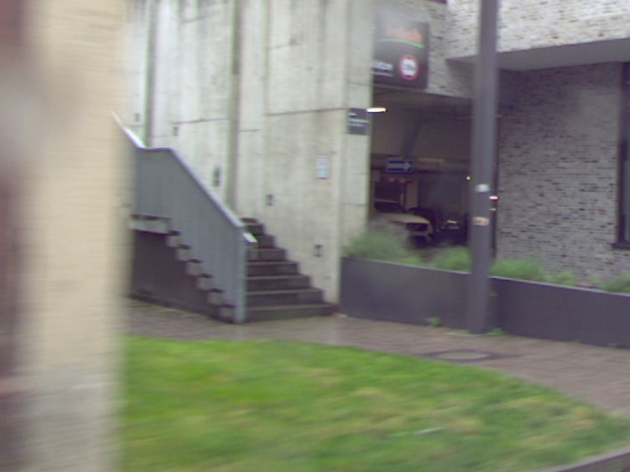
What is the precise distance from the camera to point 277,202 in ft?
45.3

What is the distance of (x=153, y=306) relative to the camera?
13.6 m

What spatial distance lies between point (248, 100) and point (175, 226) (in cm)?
263

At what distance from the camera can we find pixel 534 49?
1691cm

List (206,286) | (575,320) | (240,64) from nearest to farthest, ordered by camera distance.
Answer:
(575,320) → (206,286) → (240,64)

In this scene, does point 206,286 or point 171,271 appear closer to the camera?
point 206,286

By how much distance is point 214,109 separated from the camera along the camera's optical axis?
15.7 meters

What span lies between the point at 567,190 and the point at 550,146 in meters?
1.00

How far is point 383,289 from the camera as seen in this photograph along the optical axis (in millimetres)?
11477

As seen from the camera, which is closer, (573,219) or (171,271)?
(171,271)

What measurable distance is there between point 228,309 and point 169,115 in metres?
6.45

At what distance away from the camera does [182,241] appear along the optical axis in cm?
1312

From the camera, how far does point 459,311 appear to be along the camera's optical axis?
1021cm

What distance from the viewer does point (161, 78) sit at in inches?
710

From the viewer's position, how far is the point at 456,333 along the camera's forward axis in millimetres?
9383

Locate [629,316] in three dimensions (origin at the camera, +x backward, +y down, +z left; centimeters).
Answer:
(-810, 71, -278)

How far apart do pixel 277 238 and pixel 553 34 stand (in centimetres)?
613

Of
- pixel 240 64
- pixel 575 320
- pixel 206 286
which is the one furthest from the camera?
pixel 240 64

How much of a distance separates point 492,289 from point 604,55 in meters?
9.33

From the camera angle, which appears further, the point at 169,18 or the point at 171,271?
the point at 169,18

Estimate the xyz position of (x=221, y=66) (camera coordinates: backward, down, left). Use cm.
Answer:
(-1547, -261, 143)

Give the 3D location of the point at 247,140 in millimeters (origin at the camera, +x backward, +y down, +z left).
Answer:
(-14989, -1427, 985)

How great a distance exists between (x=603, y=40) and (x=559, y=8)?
985 mm
